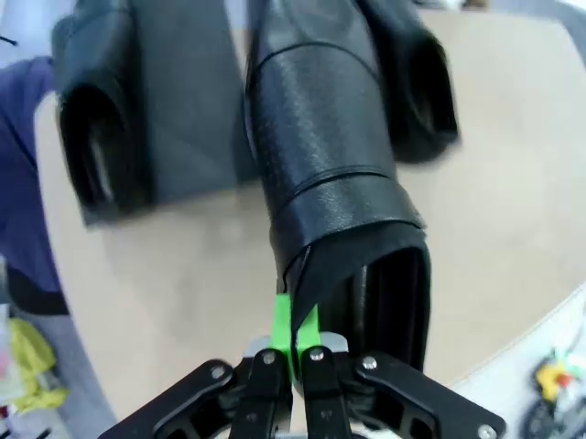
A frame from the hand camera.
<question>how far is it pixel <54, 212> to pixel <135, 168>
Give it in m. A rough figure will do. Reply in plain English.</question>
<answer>Somewhere around 0.19 m.</answer>
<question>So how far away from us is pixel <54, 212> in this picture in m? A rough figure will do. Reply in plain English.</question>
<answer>Estimated at 0.36 m.</answer>
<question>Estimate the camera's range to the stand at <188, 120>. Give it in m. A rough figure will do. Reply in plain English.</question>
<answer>The stand at <188, 120> sits about 0.32 m away.</answer>
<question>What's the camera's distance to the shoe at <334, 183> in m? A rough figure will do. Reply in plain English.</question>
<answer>Estimated at 0.13 m.</answer>
